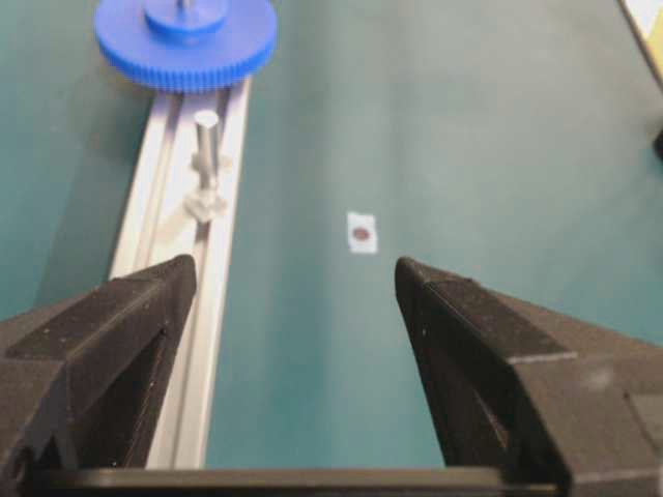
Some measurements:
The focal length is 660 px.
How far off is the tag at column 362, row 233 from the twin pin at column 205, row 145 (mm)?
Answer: 117
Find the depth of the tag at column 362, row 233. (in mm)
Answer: 427
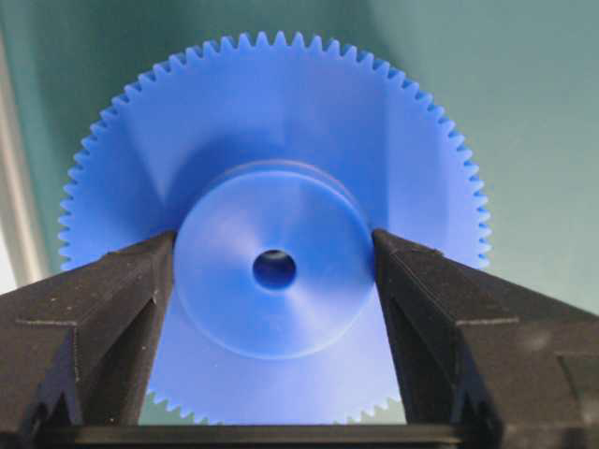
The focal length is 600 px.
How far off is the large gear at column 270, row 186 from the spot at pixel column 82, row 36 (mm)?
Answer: 89
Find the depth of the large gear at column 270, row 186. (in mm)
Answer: 152
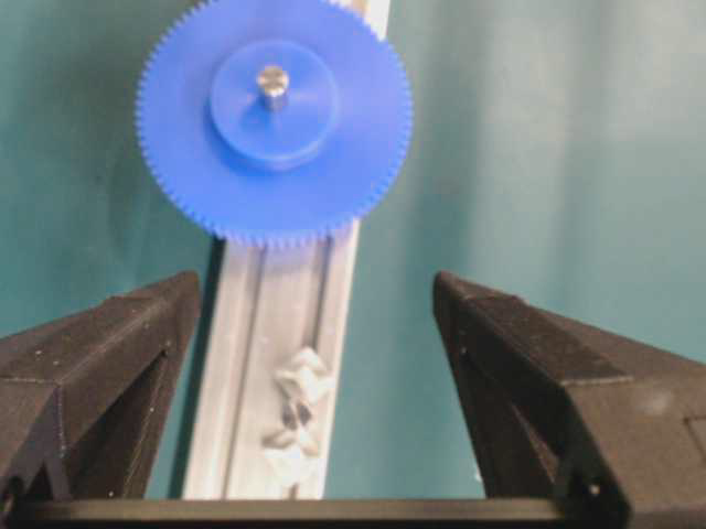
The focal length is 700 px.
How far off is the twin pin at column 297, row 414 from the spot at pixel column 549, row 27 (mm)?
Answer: 246
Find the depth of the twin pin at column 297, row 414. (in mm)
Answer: 300
